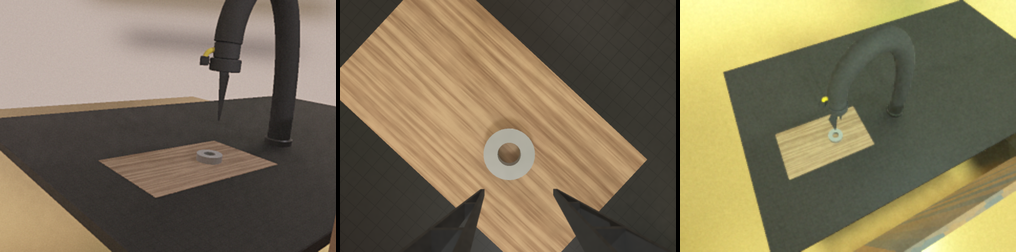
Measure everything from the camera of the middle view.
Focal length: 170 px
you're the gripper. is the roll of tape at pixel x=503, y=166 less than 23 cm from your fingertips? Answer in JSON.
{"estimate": true}
